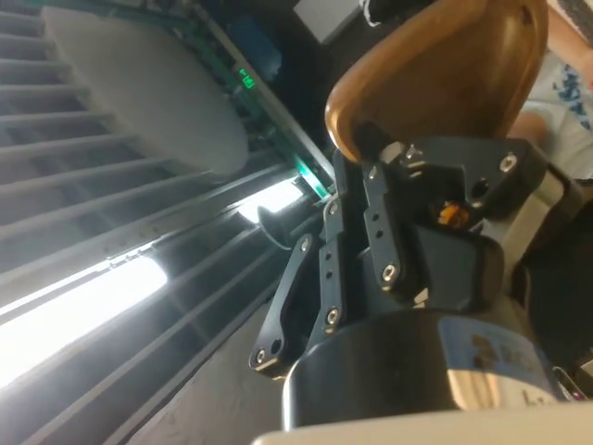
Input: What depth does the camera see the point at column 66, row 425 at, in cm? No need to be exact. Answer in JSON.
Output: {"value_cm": 200}
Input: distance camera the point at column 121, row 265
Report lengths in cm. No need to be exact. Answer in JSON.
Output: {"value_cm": 239}
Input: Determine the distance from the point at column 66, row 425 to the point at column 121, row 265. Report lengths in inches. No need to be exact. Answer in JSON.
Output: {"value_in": 26}
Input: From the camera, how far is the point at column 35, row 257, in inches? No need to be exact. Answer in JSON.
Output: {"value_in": 87}
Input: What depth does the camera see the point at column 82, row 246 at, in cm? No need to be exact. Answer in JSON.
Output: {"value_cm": 226}
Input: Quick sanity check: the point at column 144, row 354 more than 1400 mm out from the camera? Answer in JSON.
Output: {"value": true}
